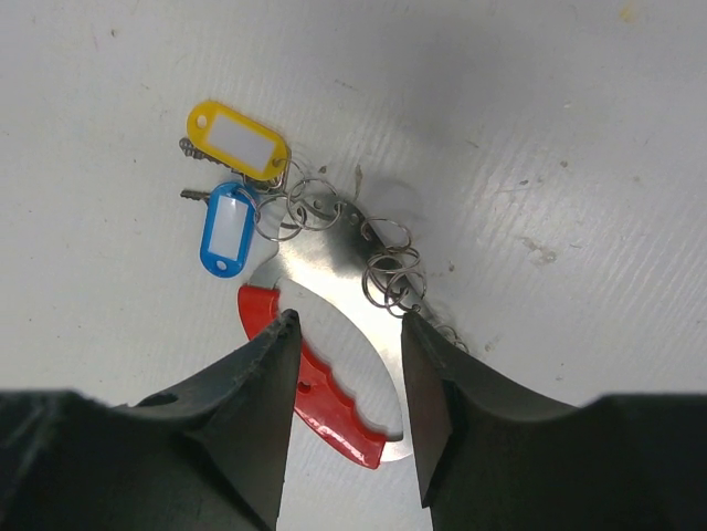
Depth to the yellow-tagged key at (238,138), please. ~19.0 cm
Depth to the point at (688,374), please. ~19.2 cm
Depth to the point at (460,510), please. ~7.4 cm
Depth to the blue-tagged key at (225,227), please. ~20.1 cm
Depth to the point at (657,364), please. ~19.3 cm
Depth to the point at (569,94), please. ~16.8 cm
